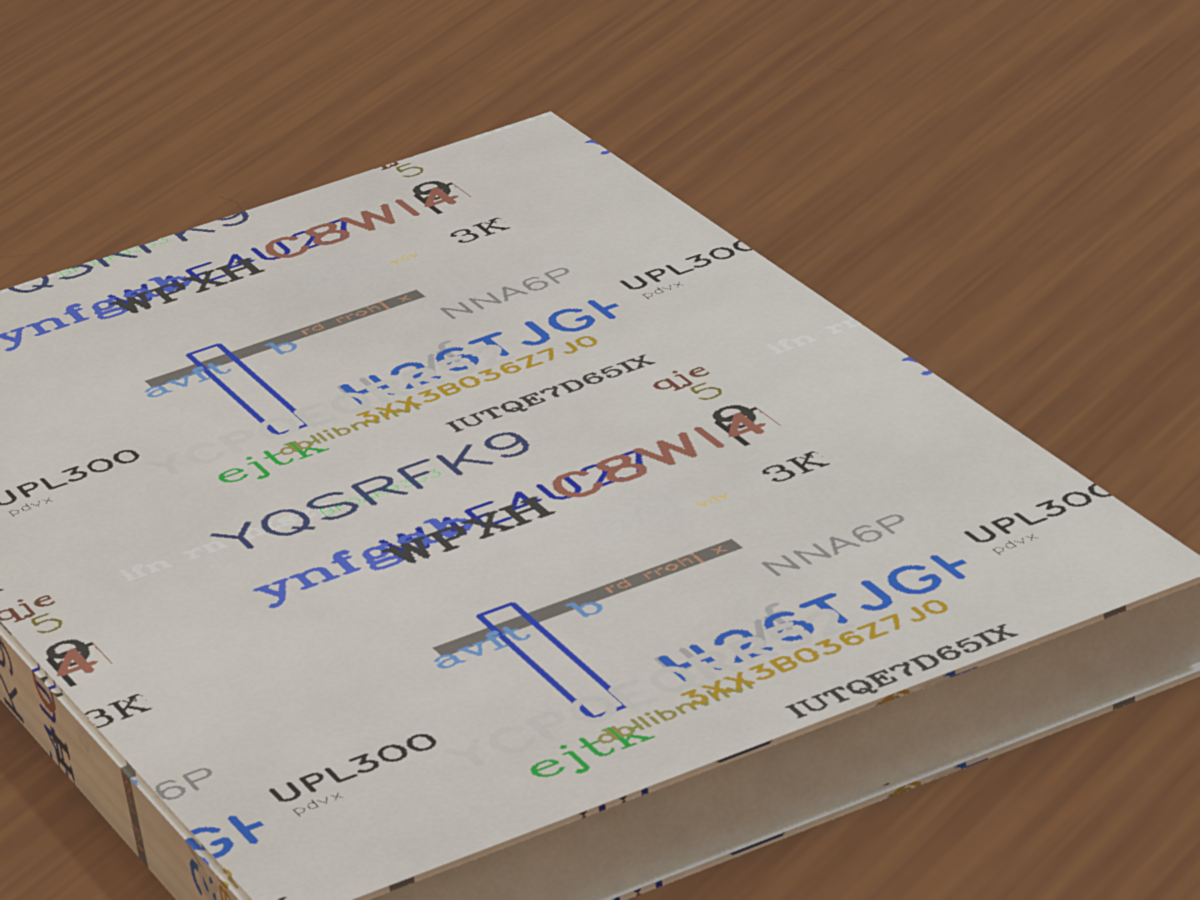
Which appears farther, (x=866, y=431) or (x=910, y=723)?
(x=866, y=431)

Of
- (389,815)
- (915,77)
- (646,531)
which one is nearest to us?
(389,815)

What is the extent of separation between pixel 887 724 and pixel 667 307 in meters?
0.133

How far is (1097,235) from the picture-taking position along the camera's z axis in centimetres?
84.7

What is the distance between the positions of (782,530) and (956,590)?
0.112 ft

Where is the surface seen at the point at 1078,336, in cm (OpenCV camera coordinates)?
(7.8, -1.9, 81.4)

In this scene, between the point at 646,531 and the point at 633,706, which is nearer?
the point at 633,706

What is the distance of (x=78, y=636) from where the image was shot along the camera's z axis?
0.735m

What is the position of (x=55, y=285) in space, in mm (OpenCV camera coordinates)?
(-93, -28, 848)

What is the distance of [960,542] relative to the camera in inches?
28.52

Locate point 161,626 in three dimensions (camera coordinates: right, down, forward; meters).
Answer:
(-0.065, 0.026, 0.735)

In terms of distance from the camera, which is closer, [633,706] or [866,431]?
[633,706]

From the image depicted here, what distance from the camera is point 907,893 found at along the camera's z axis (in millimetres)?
673

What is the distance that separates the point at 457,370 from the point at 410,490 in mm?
40

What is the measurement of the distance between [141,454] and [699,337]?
9.1 cm

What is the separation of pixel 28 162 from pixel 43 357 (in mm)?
122

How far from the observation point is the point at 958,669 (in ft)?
2.272

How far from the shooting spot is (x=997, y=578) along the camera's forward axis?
71.4cm

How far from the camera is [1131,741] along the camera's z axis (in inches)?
27.55

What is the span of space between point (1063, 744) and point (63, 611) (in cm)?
15.2

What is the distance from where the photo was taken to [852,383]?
0.774m

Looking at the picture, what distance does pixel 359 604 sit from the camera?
73.2 centimetres

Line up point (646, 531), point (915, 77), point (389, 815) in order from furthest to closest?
point (915, 77), point (646, 531), point (389, 815)
